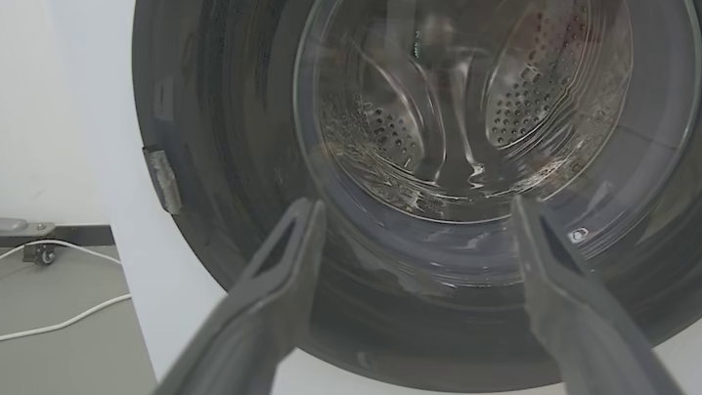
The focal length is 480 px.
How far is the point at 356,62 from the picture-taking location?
0.373 m

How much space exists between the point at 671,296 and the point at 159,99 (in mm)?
419

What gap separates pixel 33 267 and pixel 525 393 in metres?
1.037

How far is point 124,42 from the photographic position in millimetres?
342

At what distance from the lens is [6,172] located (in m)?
1.077

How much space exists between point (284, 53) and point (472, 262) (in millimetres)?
242

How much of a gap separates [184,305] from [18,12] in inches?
30.30

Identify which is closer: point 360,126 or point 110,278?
point 360,126

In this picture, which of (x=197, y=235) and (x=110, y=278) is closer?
(x=197, y=235)

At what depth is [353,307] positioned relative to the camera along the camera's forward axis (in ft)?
1.331

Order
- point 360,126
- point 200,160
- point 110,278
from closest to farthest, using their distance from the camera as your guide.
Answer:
point 200,160 → point 360,126 → point 110,278

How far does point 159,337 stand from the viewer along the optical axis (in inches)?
18.43

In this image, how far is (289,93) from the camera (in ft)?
1.169

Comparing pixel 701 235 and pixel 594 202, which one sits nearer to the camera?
pixel 701 235

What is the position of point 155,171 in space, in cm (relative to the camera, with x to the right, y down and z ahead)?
(-13.0, -1.8, 34.6)

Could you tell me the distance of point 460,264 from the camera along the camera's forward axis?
43.0 cm

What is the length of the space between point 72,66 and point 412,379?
359 millimetres

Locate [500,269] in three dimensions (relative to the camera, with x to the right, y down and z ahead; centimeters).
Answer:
(13.6, 6.7, 43.0)

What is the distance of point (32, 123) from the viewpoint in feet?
3.342

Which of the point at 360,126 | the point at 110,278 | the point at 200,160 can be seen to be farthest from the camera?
the point at 110,278

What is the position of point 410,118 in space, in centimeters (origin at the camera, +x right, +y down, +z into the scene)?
(4.9, -6.6, 40.3)

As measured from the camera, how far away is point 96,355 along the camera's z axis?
85.6 cm

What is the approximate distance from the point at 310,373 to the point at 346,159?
0.714ft
